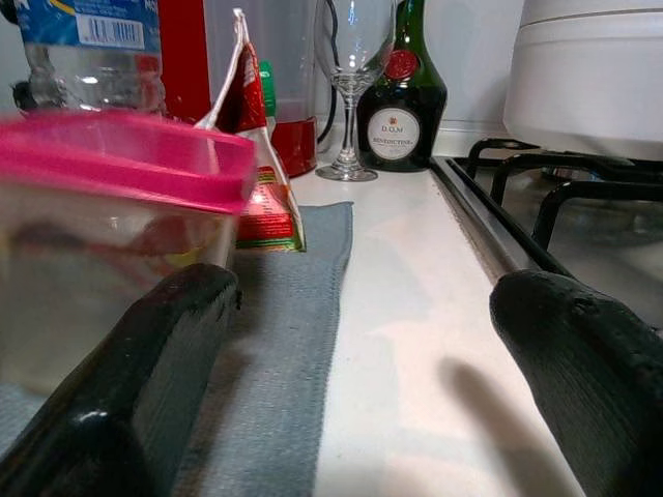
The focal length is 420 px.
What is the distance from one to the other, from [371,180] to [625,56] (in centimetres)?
21.9

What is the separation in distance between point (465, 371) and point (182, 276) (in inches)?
3.90

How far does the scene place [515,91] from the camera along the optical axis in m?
0.369

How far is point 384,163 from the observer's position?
457mm

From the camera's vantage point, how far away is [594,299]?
7.4cm

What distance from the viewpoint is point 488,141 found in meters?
0.396

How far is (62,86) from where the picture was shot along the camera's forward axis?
20.0 centimetres

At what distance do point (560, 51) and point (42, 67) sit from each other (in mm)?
340

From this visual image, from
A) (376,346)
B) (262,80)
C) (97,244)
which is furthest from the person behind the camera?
(262,80)

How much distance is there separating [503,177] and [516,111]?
0.094 meters

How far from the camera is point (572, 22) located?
30.7cm

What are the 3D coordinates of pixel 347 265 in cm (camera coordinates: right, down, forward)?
(0.9, 1.1, 21.3)

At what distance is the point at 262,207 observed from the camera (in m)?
0.219

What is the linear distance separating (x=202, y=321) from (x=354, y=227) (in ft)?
0.659

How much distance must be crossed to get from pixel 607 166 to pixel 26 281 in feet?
1.142

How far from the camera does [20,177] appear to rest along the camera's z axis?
8.7cm

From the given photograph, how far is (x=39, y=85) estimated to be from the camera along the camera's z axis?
0.201 meters

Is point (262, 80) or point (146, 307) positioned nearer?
point (146, 307)

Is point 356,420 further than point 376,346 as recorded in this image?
No

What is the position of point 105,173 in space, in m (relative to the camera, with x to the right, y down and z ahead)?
(-0.048, -0.015, 0.089)

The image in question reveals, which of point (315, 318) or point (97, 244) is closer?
point (97, 244)

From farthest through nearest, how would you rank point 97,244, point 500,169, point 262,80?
point 500,169
point 262,80
point 97,244

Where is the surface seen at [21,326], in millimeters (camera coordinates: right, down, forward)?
(-80, 21, 108)
